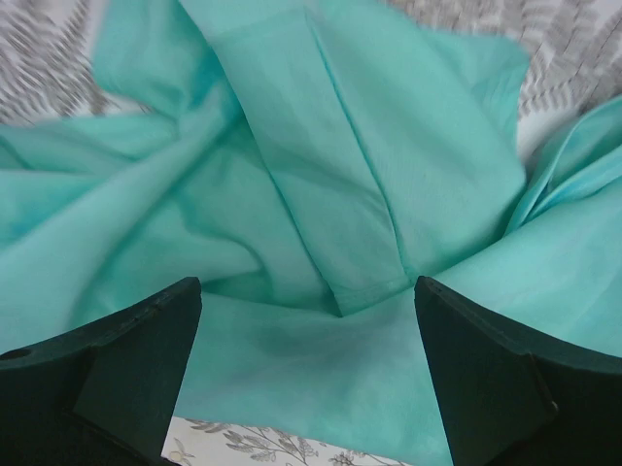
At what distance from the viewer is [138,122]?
0.666 feet

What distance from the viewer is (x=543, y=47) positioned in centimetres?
20.2

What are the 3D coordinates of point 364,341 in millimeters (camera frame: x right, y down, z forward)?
(25, 49, 181)

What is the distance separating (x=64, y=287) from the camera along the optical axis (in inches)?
6.17

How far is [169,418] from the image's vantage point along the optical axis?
116mm

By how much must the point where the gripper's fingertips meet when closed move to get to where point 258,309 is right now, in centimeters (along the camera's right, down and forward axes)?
(-2.4, 1.5, 3.1)

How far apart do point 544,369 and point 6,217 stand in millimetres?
188

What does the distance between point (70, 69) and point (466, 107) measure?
0.677ft

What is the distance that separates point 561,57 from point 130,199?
230 millimetres

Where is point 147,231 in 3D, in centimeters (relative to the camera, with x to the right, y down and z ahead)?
(-7.6, -0.3, 17.7)

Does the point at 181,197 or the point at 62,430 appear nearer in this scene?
the point at 62,430

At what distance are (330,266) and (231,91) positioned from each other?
9.1 cm

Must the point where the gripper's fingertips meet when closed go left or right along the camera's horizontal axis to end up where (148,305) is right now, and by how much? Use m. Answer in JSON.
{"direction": "left", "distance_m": 0.046}

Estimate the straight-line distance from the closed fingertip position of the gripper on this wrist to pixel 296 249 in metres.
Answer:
0.037

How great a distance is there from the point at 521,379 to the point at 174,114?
18.6cm

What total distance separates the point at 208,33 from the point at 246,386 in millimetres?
166

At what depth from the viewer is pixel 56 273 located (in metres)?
0.153

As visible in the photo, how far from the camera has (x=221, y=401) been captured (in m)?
0.209

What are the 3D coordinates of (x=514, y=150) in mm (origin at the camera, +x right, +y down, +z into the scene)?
(103, -44, 193)

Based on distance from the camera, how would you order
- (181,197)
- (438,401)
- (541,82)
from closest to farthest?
(438,401)
(181,197)
(541,82)

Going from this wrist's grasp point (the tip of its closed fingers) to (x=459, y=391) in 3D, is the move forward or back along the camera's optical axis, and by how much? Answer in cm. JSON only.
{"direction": "back", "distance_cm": 4.4}

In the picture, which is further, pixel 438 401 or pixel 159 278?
pixel 159 278

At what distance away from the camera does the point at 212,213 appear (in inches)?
7.08

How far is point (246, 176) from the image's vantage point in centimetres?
18.0

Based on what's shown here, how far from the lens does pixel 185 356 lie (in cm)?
13.0

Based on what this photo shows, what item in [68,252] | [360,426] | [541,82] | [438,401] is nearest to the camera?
[438,401]

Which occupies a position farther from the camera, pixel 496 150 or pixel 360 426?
pixel 360 426
